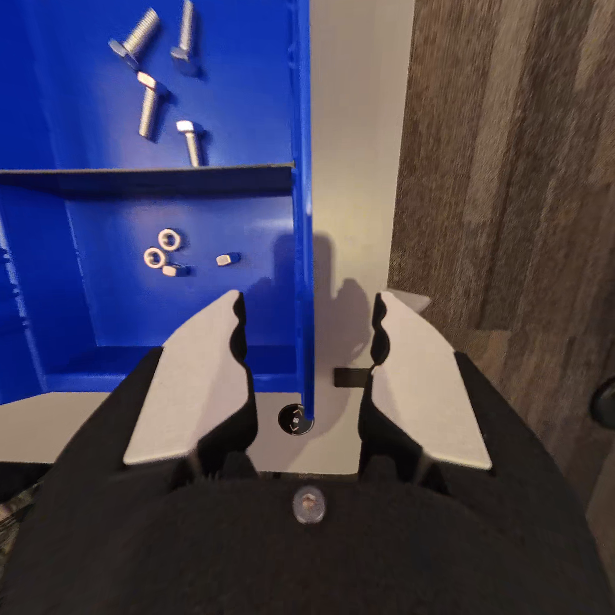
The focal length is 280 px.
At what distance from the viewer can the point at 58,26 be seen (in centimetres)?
20.0

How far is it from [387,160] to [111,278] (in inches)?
9.72

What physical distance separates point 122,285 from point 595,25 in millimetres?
1348

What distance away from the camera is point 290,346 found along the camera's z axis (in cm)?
24.7

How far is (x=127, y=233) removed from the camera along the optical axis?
0.231m

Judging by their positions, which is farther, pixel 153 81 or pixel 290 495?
pixel 153 81

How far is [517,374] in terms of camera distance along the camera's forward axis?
3.384 feet

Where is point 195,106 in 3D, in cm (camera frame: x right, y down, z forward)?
(-8.2, -14.7, 20.8)

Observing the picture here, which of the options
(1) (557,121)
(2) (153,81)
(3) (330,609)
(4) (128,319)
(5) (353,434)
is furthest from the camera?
(1) (557,121)

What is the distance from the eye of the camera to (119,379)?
0.209 metres

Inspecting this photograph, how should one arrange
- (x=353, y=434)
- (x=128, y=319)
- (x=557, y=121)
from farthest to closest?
(x=557, y=121)
(x=353, y=434)
(x=128, y=319)

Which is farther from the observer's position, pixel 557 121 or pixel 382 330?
pixel 557 121

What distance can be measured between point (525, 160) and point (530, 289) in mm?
417

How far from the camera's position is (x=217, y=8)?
0.194 meters

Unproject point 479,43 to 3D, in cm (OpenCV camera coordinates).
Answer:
(49.3, -75.3, 80.3)

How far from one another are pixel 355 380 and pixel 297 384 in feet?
0.241

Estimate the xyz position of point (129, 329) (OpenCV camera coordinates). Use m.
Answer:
(-0.159, 0.021, 0.250)

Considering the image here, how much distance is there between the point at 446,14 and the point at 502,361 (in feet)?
3.621

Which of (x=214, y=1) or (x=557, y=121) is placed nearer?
(x=214, y=1)

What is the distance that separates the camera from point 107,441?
0.204 feet

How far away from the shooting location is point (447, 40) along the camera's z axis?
80.5cm

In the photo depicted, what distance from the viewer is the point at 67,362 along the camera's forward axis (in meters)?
0.227

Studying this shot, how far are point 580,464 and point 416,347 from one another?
1.618 m
